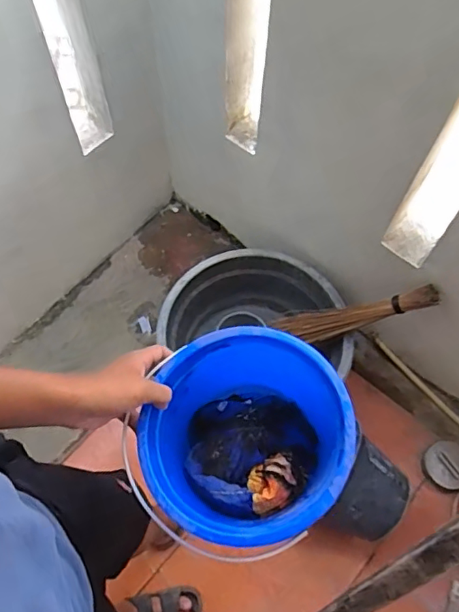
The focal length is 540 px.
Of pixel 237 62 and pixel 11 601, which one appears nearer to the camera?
pixel 11 601

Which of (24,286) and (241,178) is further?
(241,178)

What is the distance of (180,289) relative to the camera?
5.147ft

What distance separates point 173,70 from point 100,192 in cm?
43.7

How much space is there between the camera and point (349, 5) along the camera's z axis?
1044 mm

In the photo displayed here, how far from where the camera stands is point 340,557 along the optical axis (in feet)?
4.782

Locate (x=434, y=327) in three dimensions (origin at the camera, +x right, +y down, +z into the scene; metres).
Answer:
(0.559, 0.059, 1.502)

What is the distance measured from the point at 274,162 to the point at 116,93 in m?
0.462

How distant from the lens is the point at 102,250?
1794 mm

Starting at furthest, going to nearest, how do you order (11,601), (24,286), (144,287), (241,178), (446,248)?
(144,287) → (241,178) → (24,286) → (446,248) → (11,601)

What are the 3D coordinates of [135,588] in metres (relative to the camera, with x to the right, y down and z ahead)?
(-0.239, 0.713, 1.357)

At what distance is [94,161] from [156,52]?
35.4 cm

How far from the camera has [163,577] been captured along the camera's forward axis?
1.483 meters

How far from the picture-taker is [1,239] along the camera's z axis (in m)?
1.311

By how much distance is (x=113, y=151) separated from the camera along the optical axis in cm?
156.2

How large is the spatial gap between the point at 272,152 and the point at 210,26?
361 mm

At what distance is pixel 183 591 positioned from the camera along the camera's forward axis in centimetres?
136.6

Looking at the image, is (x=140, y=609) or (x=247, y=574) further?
(x=247, y=574)

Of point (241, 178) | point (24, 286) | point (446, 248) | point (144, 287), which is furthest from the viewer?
point (144, 287)

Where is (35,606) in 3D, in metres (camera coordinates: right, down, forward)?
(-0.128, 0.197, 0.350)

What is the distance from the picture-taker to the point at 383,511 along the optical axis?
1325 millimetres

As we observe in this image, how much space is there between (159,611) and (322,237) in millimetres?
1065

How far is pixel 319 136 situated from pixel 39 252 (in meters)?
0.828
